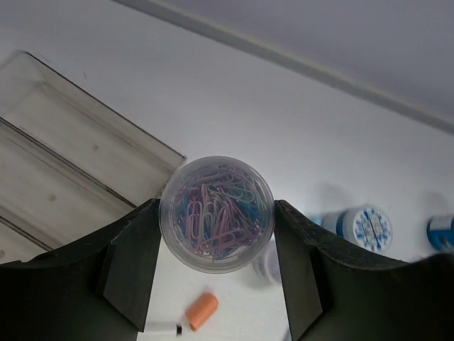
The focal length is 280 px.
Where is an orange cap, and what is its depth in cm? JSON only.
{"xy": [203, 308], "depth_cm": 33.0}
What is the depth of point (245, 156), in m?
0.412
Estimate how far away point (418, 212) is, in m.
0.469
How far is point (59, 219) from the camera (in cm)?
33.0
